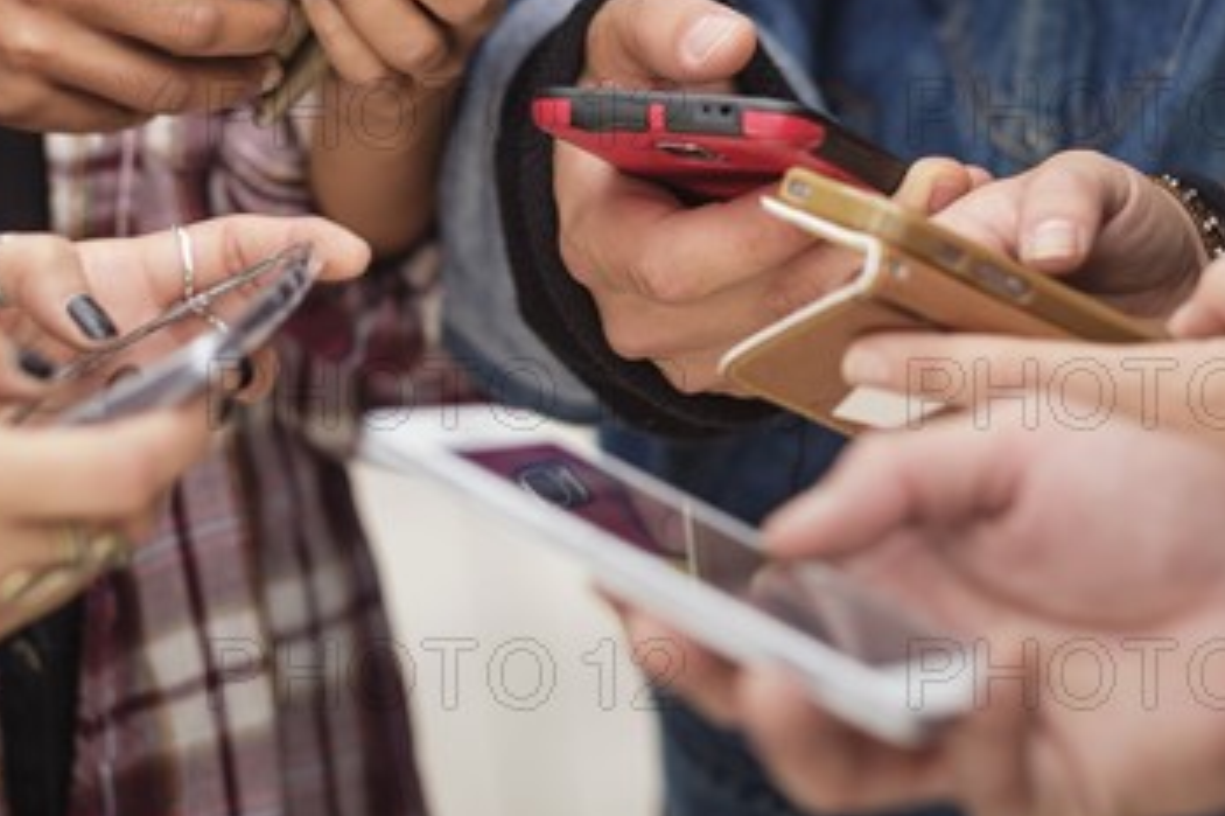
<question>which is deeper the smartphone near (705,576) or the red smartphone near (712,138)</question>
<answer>red smartphone</answer>
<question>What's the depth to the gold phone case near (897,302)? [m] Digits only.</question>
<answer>0.808</answer>
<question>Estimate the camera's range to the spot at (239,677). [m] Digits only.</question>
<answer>1.085</answer>
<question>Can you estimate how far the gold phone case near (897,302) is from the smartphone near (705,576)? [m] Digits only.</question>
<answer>0.096</answer>
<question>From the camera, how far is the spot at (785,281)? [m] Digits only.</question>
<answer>0.934</answer>
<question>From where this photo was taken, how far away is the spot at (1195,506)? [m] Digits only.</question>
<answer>0.703</answer>
